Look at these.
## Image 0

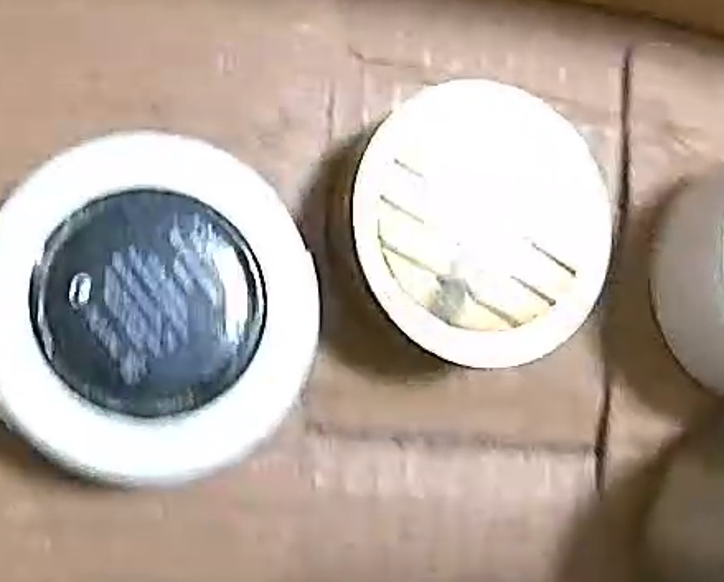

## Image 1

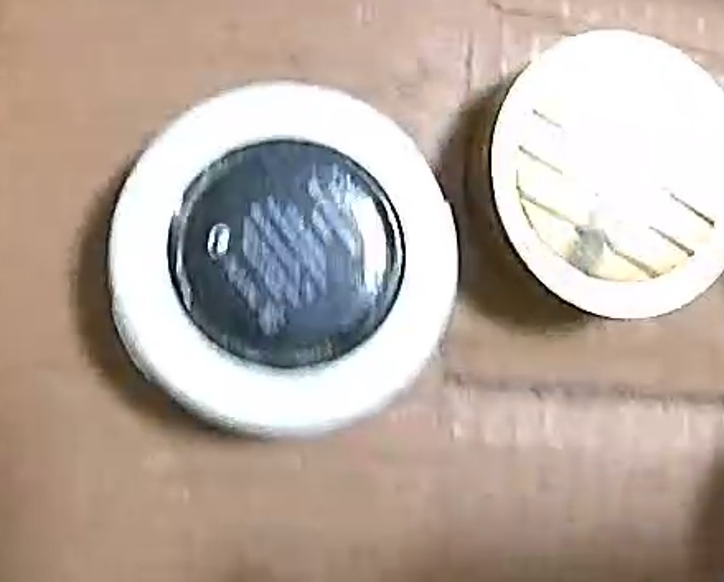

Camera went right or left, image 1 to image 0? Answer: Right.
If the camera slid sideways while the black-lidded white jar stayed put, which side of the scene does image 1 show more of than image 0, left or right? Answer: Left.
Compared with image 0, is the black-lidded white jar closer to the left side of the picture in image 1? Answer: No.
